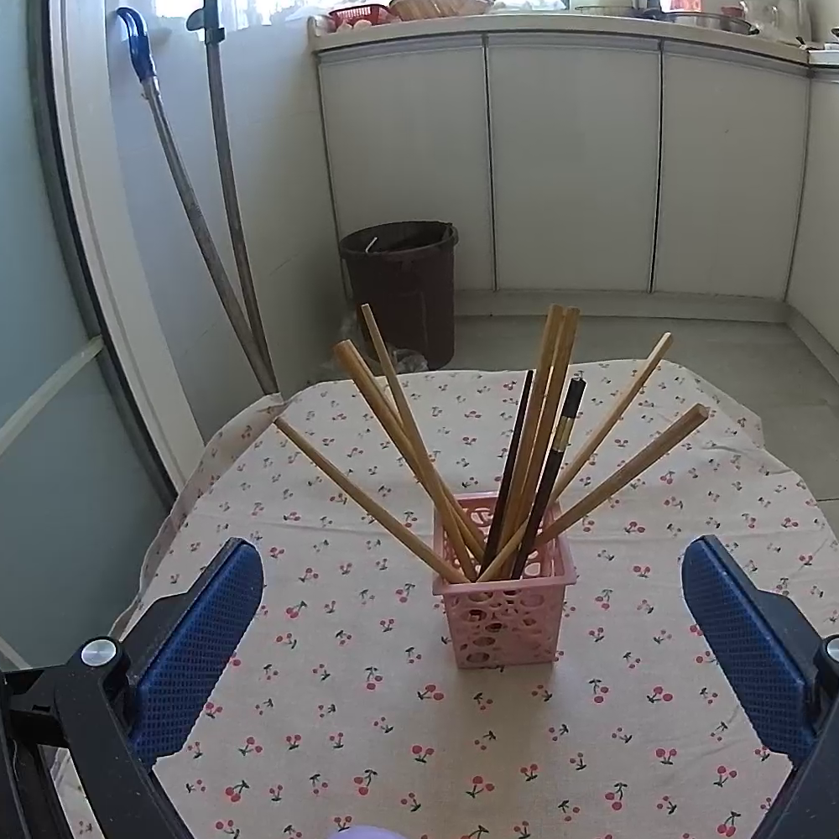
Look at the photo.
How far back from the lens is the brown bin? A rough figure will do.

1.02 m

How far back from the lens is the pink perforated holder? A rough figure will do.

0.28 m

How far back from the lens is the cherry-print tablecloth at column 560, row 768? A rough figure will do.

0.25 m

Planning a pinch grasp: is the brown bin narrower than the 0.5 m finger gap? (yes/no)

Yes

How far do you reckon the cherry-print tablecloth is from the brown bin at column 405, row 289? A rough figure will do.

0.91 m

